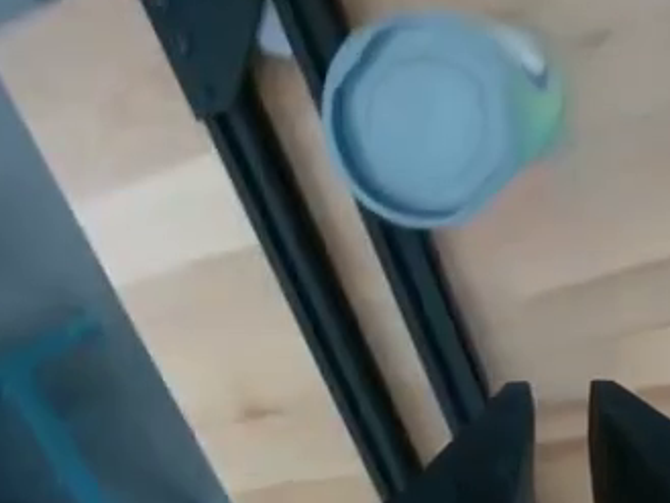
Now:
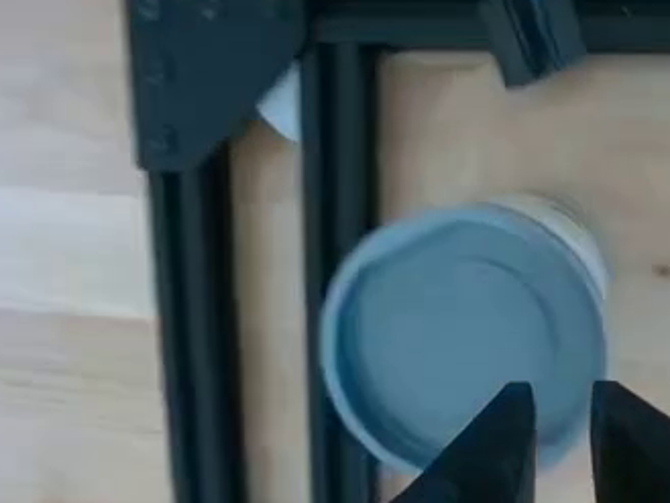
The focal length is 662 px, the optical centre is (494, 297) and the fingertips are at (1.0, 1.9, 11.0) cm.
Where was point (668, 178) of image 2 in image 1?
out of view
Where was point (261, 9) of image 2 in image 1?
out of view
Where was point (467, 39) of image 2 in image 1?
out of view
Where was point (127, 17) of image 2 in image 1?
[149, 16]
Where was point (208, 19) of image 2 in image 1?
out of view
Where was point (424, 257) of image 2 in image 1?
[374, 70]
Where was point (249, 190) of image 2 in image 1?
[282, 112]
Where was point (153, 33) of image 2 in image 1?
[169, 18]
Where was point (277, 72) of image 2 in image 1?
[259, 8]
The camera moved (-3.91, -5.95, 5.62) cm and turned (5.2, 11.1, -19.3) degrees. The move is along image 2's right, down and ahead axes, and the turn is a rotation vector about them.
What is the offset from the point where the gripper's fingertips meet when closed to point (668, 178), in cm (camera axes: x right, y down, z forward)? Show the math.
Match in image 1: out of view, so can't triangulate
Estimated depth ≈ 21.2 cm
Right of the camera = (x - centre x) · depth / focal length = (668 - 494) · 21.2 / 662 = 5.6 cm
Down from the camera = (y - centre y) · depth / focal length = (178 - 297) · 21.2 / 662 = -3.8 cm
From the fingertips = (right, down, depth) - fingertips = (5.6, -3.8, 21.2) - (1.0, 1.9, 11.0) = (4.6, -5.7, 10.2) cm
Between the fingers? no
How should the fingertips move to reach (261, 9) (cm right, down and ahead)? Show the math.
Match in image 1: out of view, so can't triangulate
Estimated depth ≈ 20.4 cm
Right of the camera = (x - centre x) · depth / focal length = (261 - 494) · 20.4 / 662 = -7.2 cm
Down from the camera = (y - centre y) · depth / focal length = (9 - 297) · 20.4 / 662 = -8.9 cm
From the fingertips = (right, down, depth) - fingertips = (-7.2, -8.9, 20.4) - (1.0, 1.9, 11.0) = (-8.2, -10.8, 9.4) cm
Between the fingers? no
